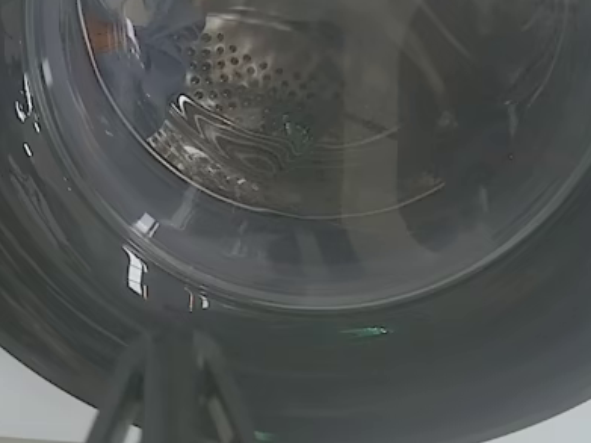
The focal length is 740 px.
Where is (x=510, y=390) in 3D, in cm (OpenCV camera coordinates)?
(11.2, 9.0, 41.3)

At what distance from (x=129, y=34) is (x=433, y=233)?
0.194m

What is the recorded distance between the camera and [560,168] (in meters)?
0.388

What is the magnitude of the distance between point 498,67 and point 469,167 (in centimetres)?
5.3

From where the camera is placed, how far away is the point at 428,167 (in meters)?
0.411

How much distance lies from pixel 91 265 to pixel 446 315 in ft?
0.638

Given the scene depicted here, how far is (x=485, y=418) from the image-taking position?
1.377 feet

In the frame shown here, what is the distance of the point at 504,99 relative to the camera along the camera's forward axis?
38.9cm

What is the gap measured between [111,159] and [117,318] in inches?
3.51

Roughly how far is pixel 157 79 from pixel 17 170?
9.0 cm

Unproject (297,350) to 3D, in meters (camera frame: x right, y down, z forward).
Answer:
(0.000, 0.074, 0.430)

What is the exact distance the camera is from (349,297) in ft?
1.425

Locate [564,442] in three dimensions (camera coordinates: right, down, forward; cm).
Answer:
(16.7, 13.9, 49.3)

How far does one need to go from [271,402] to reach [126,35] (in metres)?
0.219

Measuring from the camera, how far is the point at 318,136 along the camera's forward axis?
1.354 feet

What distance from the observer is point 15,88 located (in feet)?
1.195

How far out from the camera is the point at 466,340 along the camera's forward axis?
1.348 feet

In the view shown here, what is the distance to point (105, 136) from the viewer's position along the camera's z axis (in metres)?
0.403
